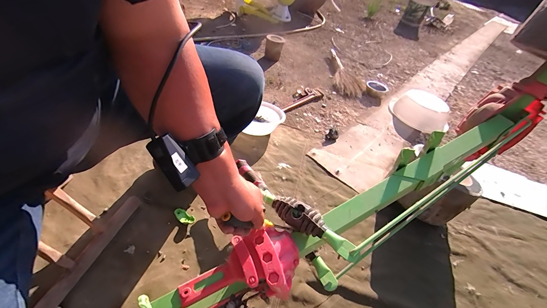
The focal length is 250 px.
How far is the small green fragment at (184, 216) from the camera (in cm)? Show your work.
Opposite edges: (174, 210), (193, 223)
Real size ≈ 6.8 cm
Apparent size = √((193 - 174)² + (223 - 210)²) = 23 px
Distance from the camera = focal length · real size / apparent size = 250 · 6.8 / 23 = 73.9 cm
